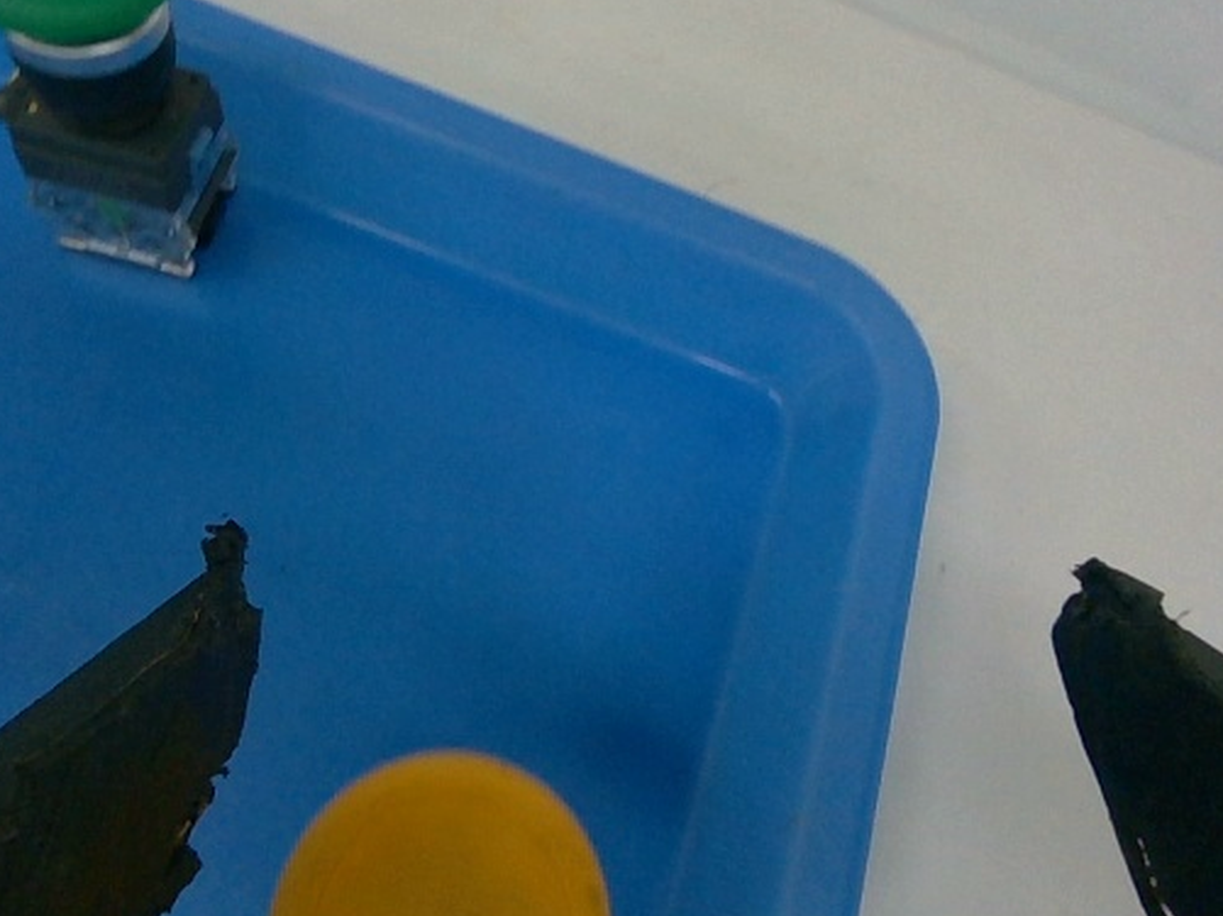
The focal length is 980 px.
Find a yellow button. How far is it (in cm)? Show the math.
Pixel: (438, 856)
Endpoints: (296, 846), (591, 846)
Size in pixels = 591 − 296 = 295 px
Real size ≈ 3.3 cm
Distance from the camera = focal length × real size / size in pixels = 980 × 3.3 / 295 = 11.0 cm
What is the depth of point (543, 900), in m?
0.108
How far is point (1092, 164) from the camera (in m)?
0.306
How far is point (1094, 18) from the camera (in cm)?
32.3
